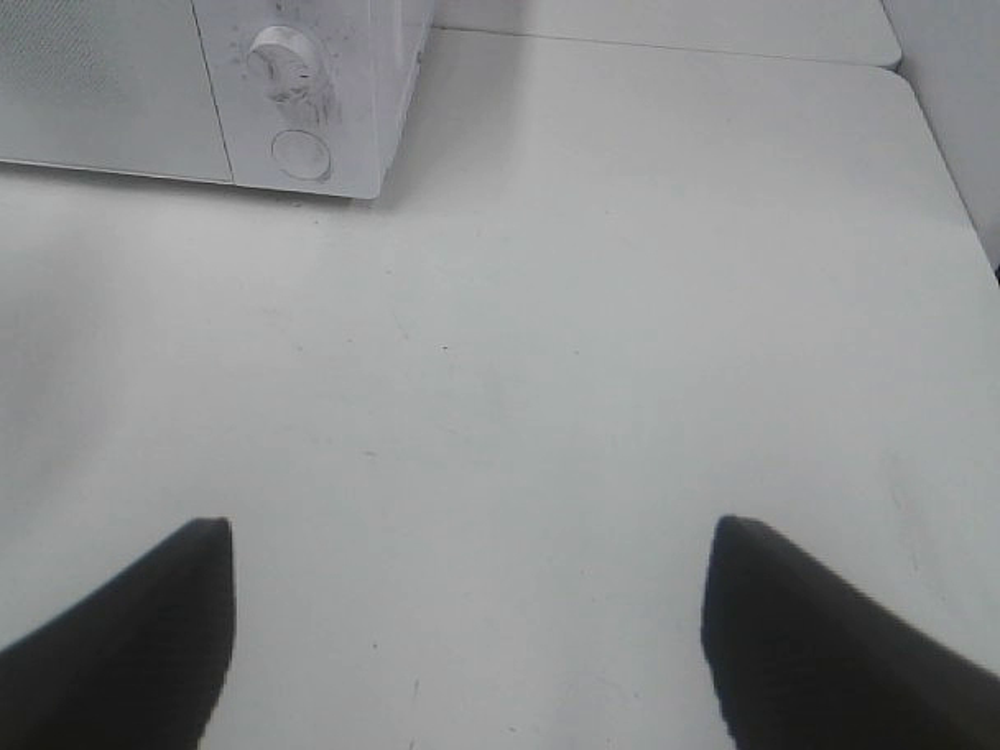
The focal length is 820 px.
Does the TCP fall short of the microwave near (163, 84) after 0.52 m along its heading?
No
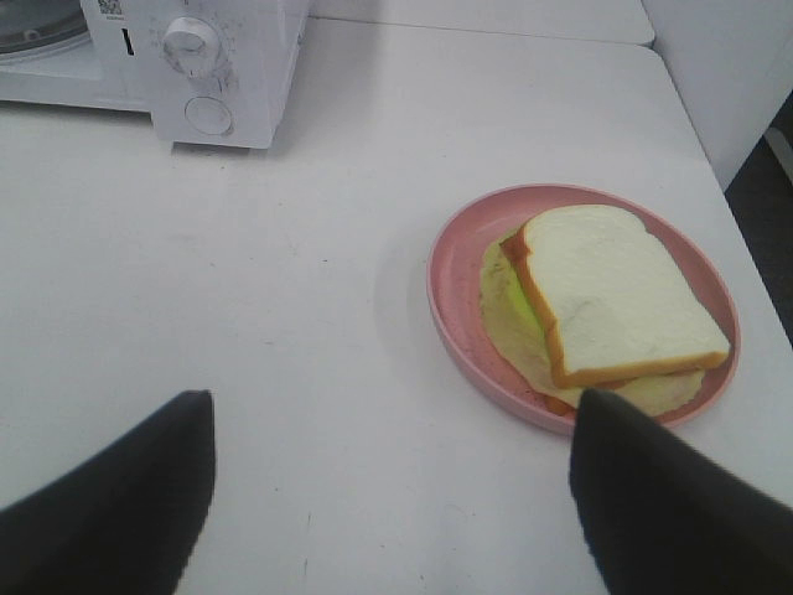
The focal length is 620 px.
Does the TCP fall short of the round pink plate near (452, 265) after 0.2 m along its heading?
Yes
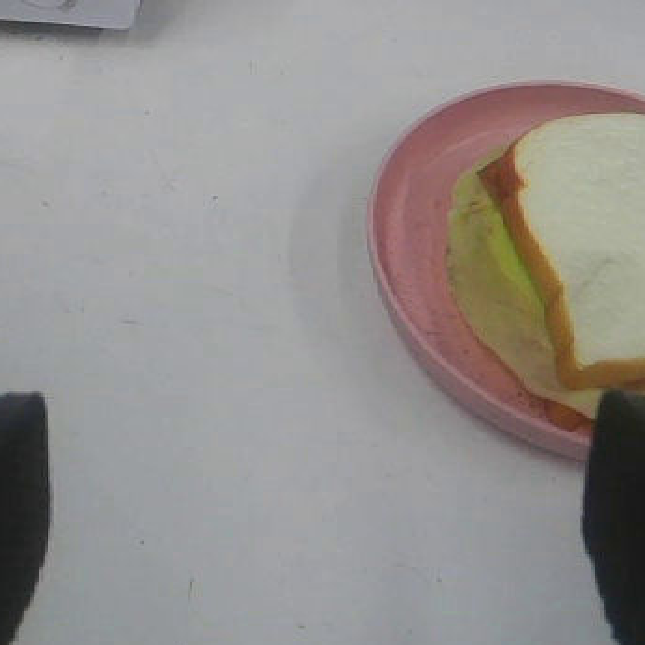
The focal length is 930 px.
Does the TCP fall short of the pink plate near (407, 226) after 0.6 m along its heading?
No
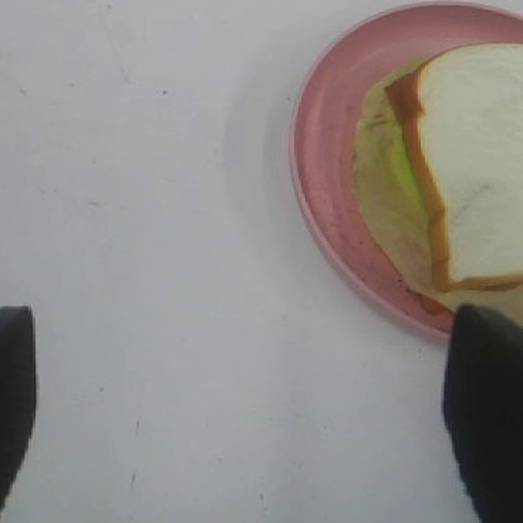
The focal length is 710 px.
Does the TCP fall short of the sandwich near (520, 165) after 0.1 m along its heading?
Yes
